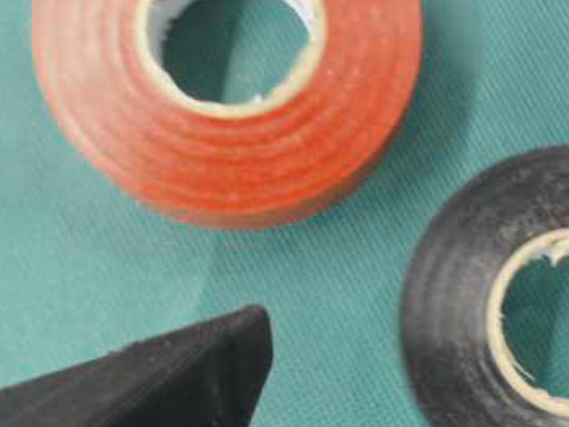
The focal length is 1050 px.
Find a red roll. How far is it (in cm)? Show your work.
Location: (268, 160)
Edges: (34, 60), (418, 60)
Apparent span = 418 - 34 = 384 px
Real span: about 7.2 cm
Distance = focal length * real span / apparent span = 1050 * 7.2 / 384 = 19.7 cm
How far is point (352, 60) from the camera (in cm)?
20.0
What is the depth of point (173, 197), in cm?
19.5
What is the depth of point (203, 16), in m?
0.218
